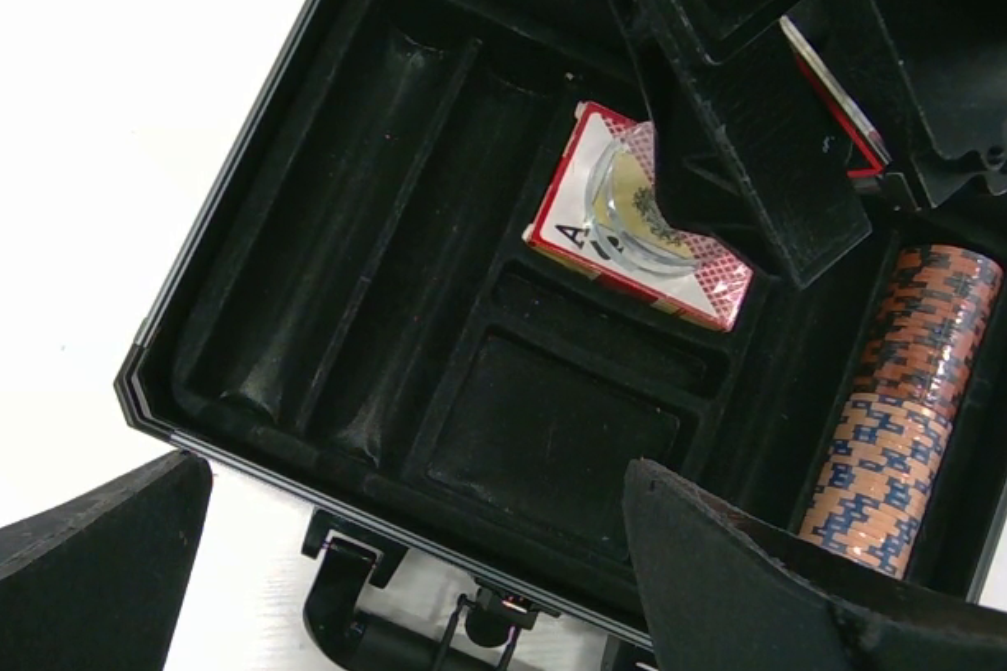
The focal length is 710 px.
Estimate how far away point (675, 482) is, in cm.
12.1
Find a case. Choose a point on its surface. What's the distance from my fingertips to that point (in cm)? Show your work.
Where the fingertips would meet: pixel (412, 471), depth ≈ 14.9 cm
Case: pixel (375, 357), depth ≈ 29.5 cm
Forward = object depth − fingertip depth = 29.5 − 14.9 = 14.6 cm
Right of the fingertips ≈ -2.0 cm
Down from the fingertips ≈ -3.1 cm
Distance = √(forward² + right² + down²) = √(14.6² + (-2.0)² + (-3.1)²) = 15.1 cm
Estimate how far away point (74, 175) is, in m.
0.303
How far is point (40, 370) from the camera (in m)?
0.295
